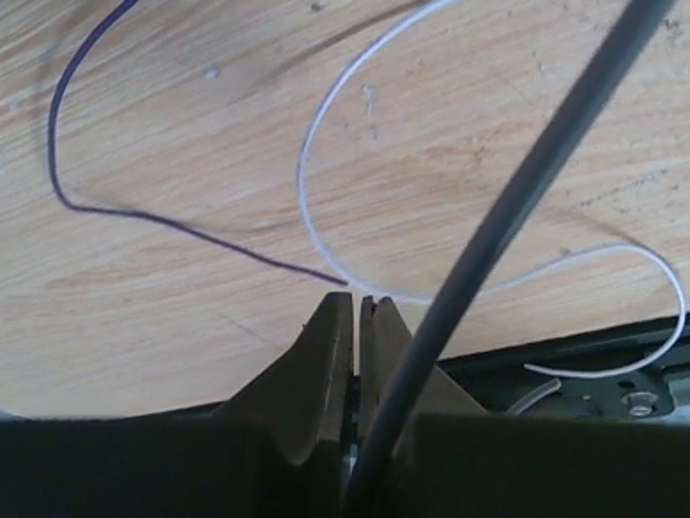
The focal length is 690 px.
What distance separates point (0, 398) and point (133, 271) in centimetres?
20.8

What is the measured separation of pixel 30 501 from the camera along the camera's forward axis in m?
0.033

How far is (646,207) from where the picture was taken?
0.201 metres

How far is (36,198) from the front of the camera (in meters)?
0.219

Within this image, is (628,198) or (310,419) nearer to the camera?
(310,419)

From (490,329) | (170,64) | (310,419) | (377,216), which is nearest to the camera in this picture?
(310,419)

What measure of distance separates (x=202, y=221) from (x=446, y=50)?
105 millimetres

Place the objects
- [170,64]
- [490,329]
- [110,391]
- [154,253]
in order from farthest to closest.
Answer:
1. [110,391]
2. [490,329]
3. [154,253]
4. [170,64]

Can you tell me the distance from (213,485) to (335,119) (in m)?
0.151

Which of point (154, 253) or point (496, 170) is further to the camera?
point (154, 253)

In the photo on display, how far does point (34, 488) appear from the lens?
0.108 feet

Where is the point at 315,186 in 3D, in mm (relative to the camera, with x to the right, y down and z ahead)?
(-8, -21, 204)

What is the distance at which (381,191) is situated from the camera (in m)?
0.203

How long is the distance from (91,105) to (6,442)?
6.28 inches

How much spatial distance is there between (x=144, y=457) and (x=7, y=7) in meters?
0.149

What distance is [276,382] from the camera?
0.308 ft

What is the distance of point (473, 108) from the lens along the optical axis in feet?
0.558

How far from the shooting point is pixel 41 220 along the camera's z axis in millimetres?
229

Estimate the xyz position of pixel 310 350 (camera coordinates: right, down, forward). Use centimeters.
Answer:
(-0.5, 1.4, 10.7)

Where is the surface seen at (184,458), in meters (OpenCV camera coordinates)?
(-0.008, 0.010, 0.034)

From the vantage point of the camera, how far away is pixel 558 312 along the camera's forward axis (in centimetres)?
26.6

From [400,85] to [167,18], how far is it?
55 millimetres

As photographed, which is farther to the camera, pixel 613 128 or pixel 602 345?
pixel 602 345
